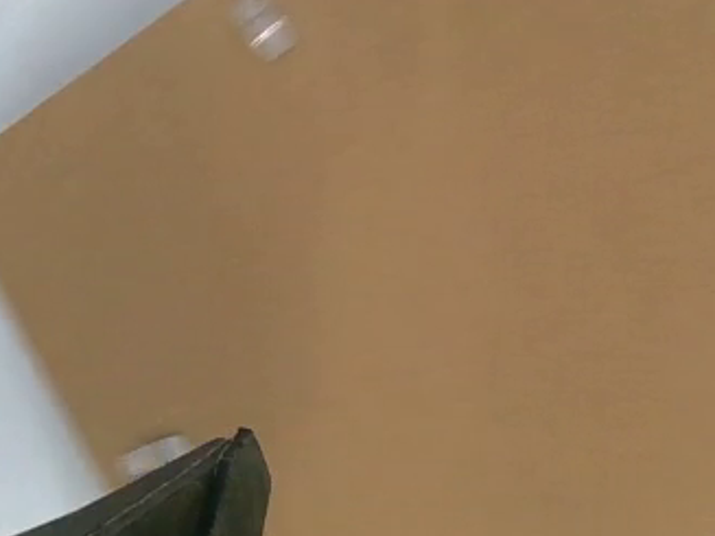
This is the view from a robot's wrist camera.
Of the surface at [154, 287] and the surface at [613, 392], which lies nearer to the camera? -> The surface at [613, 392].
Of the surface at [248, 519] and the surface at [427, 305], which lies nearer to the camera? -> The surface at [248, 519].
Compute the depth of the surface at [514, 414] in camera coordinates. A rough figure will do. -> 26 centimeters.
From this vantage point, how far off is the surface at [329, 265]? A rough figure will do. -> 28 centimeters.
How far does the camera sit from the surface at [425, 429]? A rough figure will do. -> 27 centimeters.
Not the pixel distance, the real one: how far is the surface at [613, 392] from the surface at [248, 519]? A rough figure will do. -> 14 centimeters.
